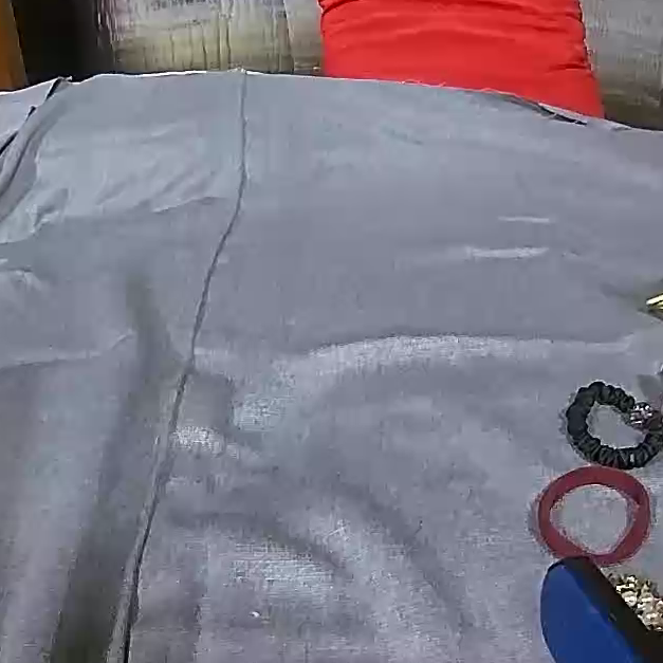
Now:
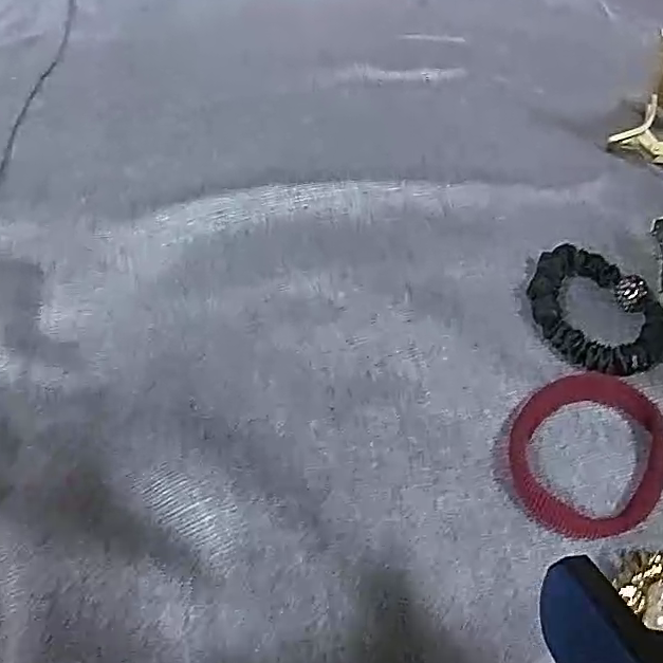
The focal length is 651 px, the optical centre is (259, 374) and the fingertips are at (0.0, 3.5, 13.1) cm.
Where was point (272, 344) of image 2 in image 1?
[392, 442]
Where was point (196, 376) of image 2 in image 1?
[340, 460]
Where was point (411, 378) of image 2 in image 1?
[480, 467]
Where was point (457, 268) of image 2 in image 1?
[519, 399]
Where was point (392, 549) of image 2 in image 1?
[456, 564]
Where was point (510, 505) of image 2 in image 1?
[536, 544]
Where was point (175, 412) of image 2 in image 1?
[326, 479]
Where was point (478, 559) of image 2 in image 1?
[511, 574]
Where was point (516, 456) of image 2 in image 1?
[543, 515]
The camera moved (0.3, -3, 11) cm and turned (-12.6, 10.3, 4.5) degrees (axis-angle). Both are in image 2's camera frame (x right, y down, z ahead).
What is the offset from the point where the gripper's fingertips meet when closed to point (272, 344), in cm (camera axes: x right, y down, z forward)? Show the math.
In image 1: (392, 442)
Lens distortion: small
Corrected for the turn = (392, 442) rotated by (12.6, -10.3, -4.5) degrees = (272, 292)
Disparity in y = 292 - 344 = -52 px
Pixels from centre = 292 - 374 = -82 px
Depth = (focal length * move down - pixels from centre * move ahead) / disparity = (651 * (-3) - (-82) * 11) / (-52) = (-1953 - (-902)) / (-52) = -1051 / (-52) = 20.2 cm
Right of the camera = (x - centre x) * depth / focal length = (272 - 259) * 20.2 / 651 = 0.4 cm
Down from the camera = (y - centre y) * depth / focal length = (344 - 374) * 20.2 / 651 = -0.9 cm
Offset = (right, down, depth) - fingertips = (0.4, -0.9, 20.2) - (0.0, 3.5, 13.1) = (0.4, -4.4, 7.1) cm
Between the fingers? no
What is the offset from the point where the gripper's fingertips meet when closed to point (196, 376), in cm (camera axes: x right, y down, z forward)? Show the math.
In image 1: (340, 460)
Lens distortion: small
Corrected for the turn = (340, 460) rotated by (12.6, -10.3, -4.5) degrees = (223, 314)
Disparity in y = 314 - 376 = -62 px
Pixels from centre = 314 - 374 = -60 px
Depth = (focal length * move down - pixels from centre * move ahead) / disparity = (651 * (-3) - (-60) * 11) / (-62) = (-1953 - (-660)) / (-62) = -1293 / (-62) = 20.9 cm
Right of the camera = (x - centre x) * depth / focal length = (196 - 259) * 20.9 / 651 = -2.0 cm
Down from the camera = (y - centre y) * depth / focal length = (376 - 374) * 20.9 / 651 = 0.1 cm
Offset = (right, down, depth) - fingertips = (-2.0, 0.1, 20.9) - (0.0, 3.5, 13.1) = (-2.0, -3.4, 7.8) cm
Between the fingers? no
